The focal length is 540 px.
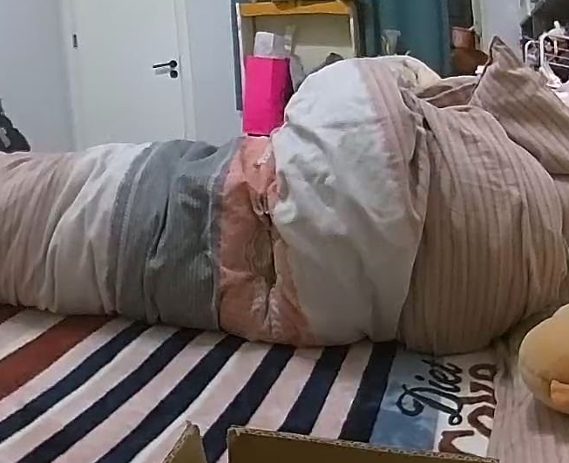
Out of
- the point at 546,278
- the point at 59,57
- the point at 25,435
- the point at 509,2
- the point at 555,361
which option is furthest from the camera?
the point at 59,57

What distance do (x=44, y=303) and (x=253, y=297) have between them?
1.045 feet

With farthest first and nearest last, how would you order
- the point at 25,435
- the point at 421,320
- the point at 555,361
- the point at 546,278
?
the point at 421,320
the point at 546,278
the point at 25,435
the point at 555,361

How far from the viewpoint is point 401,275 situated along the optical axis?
23.97 inches

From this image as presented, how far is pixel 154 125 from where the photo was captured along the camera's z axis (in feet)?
11.222

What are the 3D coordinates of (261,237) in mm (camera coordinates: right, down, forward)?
(-29, 8, 690)

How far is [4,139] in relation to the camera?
239.9 cm

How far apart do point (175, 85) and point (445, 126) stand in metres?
2.924

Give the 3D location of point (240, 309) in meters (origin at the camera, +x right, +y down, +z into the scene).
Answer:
(-0.056, 0.101, 0.689)

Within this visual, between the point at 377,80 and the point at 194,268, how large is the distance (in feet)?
1.104

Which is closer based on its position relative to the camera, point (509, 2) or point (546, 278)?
point (546, 278)

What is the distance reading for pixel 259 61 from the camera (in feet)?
8.876

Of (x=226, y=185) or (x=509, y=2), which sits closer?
(x=226, y=185)

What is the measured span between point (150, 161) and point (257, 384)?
0.353m

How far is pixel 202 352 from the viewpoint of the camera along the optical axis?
684 millimetres

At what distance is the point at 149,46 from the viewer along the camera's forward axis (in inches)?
129.15

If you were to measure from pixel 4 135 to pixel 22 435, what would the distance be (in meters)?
2.338

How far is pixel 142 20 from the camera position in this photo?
3243 mm

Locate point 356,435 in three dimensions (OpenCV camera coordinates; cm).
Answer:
(8.1, 20.1, 52.1)

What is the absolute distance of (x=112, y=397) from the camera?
1.849 ft

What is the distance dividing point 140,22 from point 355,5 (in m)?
1.400

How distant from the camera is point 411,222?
22.90 inches

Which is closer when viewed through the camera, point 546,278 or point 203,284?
point 546,278
